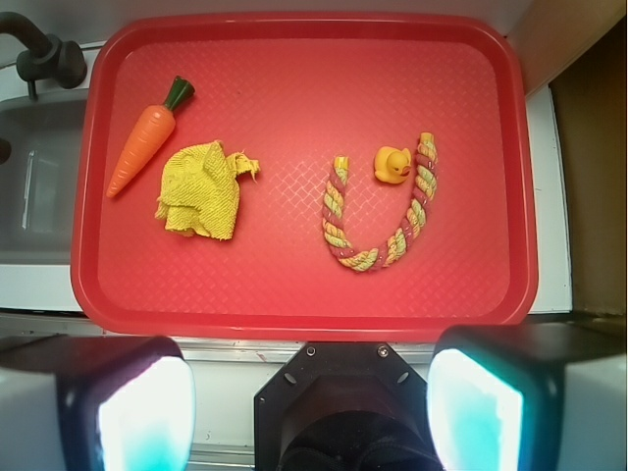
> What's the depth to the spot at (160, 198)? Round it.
27cm.
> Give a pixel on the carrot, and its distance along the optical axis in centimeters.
(142, 146), 28cm
